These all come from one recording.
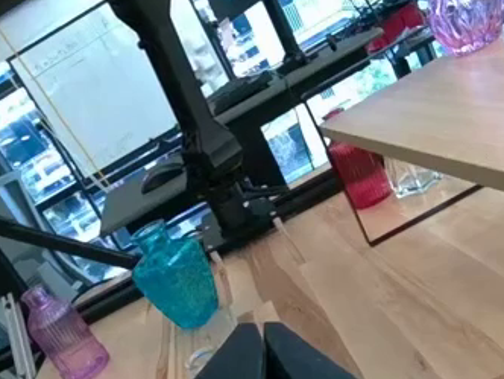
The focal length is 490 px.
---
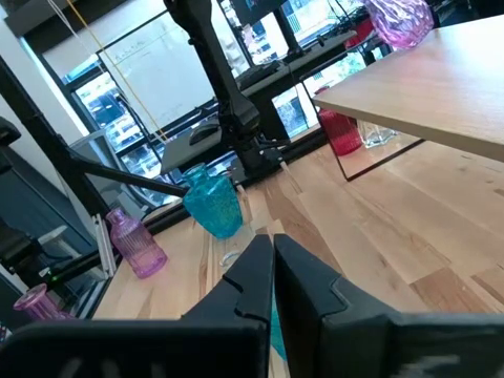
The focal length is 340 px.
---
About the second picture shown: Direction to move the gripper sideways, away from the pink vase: left.
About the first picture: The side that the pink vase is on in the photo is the right.
